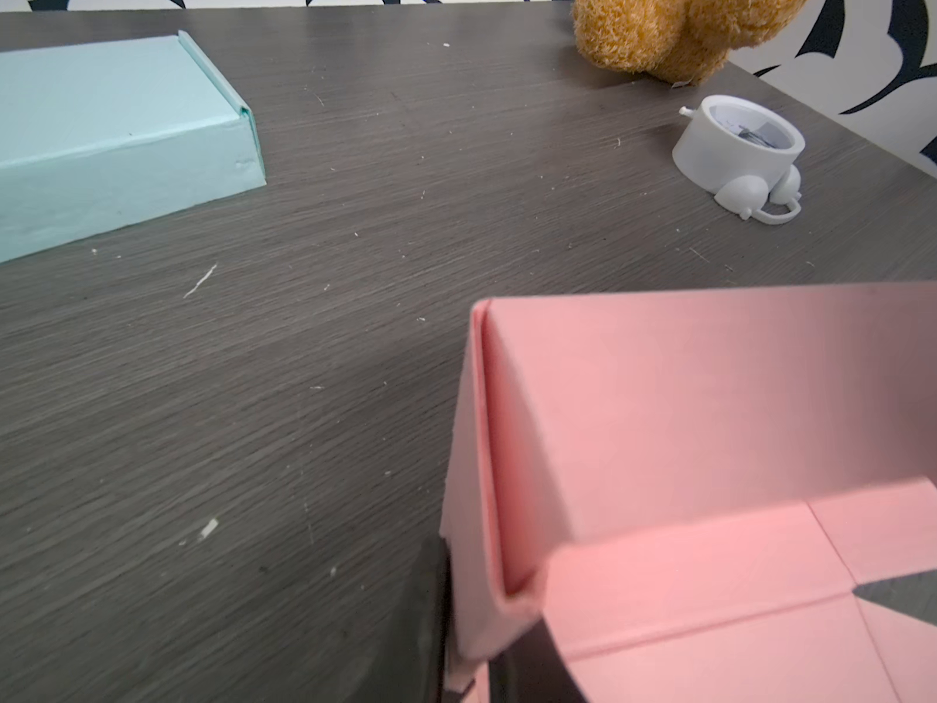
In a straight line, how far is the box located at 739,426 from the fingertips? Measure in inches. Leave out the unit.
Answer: 2.6
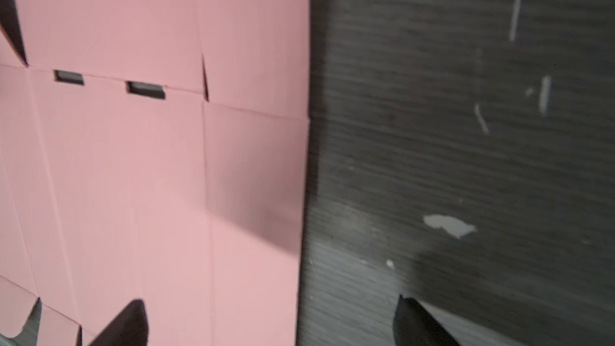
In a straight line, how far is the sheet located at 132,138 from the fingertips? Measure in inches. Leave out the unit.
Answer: 3.2
